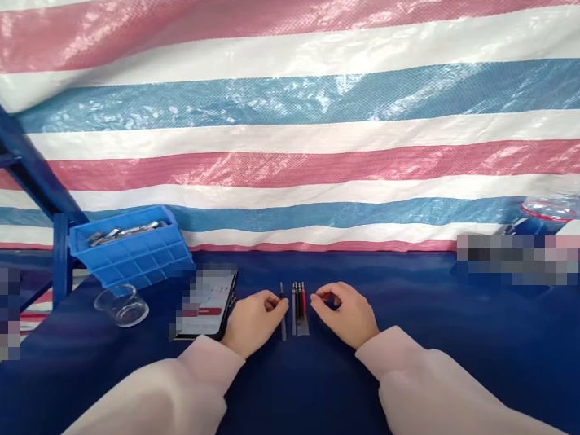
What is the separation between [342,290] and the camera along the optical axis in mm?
394

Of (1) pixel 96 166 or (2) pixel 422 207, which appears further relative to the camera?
(2) pixel 422 207

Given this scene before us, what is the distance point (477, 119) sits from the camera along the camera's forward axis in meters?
0.345

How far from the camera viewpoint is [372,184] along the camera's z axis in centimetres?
43.3

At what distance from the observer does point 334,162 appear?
38.4cm

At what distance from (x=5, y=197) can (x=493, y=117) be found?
85.7 centimetres

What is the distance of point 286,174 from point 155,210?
0.264m

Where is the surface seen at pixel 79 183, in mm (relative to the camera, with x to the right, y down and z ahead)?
(-362, -78, 436)

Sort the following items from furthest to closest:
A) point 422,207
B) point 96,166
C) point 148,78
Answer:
point 422,207
point 96,166
point 148,78

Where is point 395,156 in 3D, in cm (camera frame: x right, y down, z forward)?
(16.1, -12.4, 39.5)

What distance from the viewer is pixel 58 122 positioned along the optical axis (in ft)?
1.212

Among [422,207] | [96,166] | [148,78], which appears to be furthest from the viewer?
[422,207]

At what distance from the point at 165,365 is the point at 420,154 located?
48.7cm

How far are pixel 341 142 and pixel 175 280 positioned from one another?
0.459m

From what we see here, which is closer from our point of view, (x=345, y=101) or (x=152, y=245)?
(x=345, y=101)

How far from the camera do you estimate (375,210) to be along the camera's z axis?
0.492 m

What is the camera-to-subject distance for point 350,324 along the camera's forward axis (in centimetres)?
36.0

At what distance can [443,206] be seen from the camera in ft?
1.582

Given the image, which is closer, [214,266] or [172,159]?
[172,159]

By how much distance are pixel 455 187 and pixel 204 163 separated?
42.4cm

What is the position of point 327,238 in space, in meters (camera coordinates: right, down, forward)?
(0.076, 0.057, 0.540)

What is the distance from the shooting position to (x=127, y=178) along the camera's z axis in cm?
42.1

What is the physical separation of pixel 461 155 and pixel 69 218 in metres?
0.686
